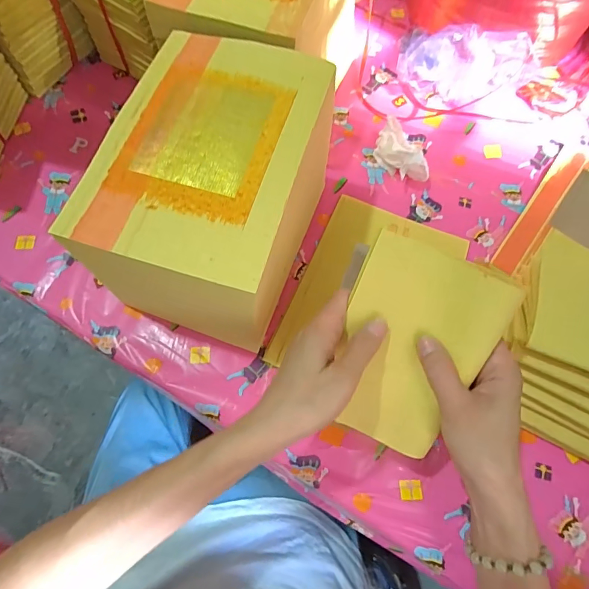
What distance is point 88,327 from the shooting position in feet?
1.40

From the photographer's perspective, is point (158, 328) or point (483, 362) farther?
point (158, 328)

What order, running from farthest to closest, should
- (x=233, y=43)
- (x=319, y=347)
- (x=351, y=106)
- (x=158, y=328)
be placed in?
(x=351, y=106) > (x=158, y=328) > (x=233, y=43) > (x=319, y=347)

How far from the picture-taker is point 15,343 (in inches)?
45.18

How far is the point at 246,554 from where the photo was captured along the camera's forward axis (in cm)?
46.0

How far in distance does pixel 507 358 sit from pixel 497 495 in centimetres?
9.4

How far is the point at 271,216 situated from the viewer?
0.993 feet

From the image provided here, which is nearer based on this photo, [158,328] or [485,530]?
[485,530]

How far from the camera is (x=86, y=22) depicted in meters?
0.52

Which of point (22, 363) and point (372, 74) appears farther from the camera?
point (22, 363)

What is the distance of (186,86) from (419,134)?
1.080ft

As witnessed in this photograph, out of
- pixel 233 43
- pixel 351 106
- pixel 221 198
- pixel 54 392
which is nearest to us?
pixel 221 198

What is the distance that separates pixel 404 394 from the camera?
0.32 meters

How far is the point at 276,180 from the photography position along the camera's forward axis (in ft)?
1.03

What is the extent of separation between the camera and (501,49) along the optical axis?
522mm

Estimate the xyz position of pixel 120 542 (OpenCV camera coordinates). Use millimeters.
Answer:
(-113, 161, 257)

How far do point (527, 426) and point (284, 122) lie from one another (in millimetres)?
363

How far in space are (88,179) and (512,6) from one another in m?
0.56

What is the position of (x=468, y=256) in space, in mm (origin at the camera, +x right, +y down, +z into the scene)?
(207, -46, 473)

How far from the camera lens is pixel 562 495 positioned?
38.1 cm

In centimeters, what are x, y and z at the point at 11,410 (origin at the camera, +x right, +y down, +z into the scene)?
(-77.5, 31.8, 108.9)

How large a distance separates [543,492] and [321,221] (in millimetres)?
364

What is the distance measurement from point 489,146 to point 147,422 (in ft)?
2.12
